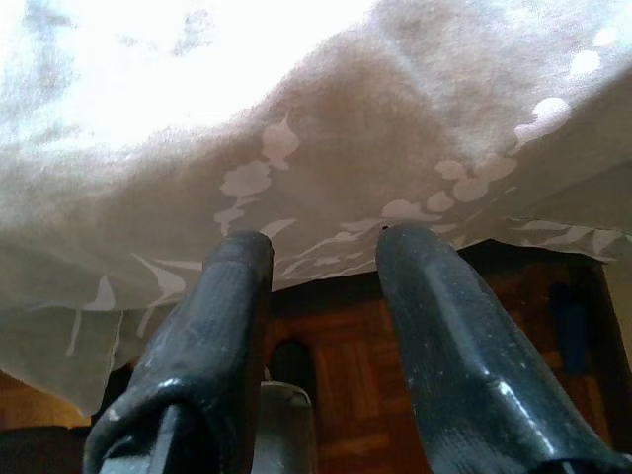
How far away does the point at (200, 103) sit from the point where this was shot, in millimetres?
126 mm
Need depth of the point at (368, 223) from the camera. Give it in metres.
0.173 m
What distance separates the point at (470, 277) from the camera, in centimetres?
6.9 cm
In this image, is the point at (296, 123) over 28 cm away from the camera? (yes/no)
no
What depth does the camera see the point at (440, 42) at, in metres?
0.121 m
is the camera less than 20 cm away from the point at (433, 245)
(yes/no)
yes
